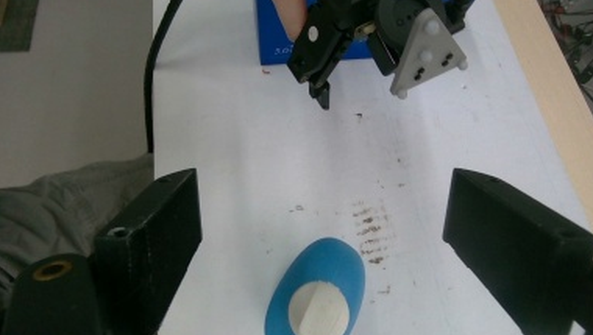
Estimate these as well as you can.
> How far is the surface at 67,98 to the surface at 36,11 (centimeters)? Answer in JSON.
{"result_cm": 41.0}
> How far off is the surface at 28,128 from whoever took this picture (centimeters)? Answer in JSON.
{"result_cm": 108.5}
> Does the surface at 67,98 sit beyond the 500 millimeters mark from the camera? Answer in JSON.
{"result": true}
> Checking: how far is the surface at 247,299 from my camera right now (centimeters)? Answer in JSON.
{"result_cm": 35.4}
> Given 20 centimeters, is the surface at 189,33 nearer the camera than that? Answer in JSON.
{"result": false}
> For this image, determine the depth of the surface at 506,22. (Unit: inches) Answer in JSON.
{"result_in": 20.5}
